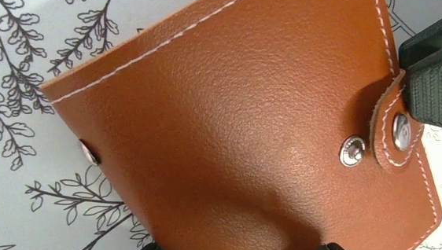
I want to know how far pixel (383, 16) is from the camera.
=> 0.084 m
Okay, pixel (377, 214) versus pixel (215, 136): which one's closer to the camera?
=> Pixel (215, 136)
So how far is pixel (383, 16) from pixel (215, 4)?
=> 0.045 m
